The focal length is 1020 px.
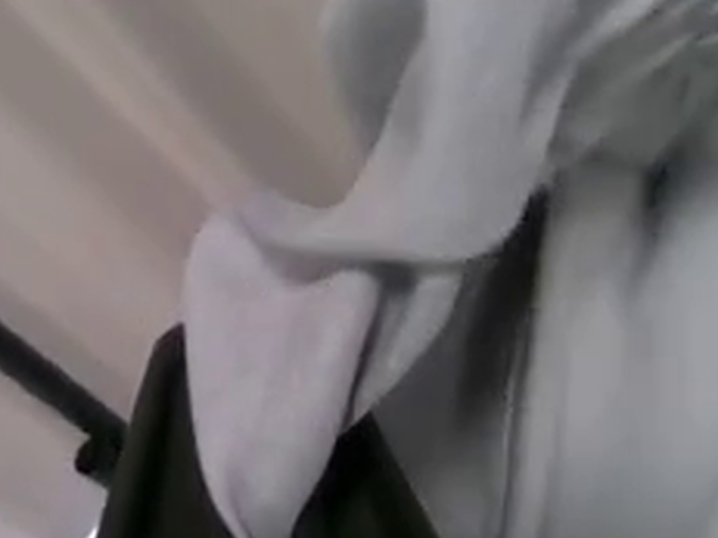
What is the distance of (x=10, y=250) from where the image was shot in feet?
3.833

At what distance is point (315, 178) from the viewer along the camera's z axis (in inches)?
53.83

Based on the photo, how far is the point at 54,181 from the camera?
3.803 feet

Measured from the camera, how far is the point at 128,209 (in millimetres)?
1238

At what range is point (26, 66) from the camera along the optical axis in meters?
1.070

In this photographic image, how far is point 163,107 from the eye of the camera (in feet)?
3.929

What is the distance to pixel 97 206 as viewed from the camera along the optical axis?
1211mm

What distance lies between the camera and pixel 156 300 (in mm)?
1320

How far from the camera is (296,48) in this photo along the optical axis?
126.0 cm
